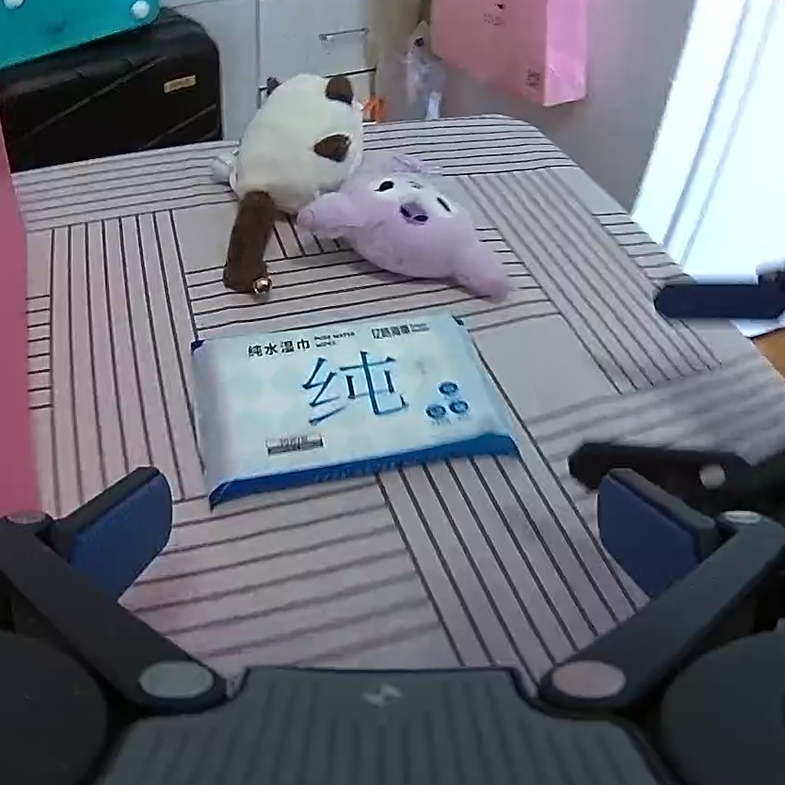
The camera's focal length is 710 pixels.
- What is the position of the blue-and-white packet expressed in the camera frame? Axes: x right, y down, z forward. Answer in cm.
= (-3.2, 3.7, 28.0)
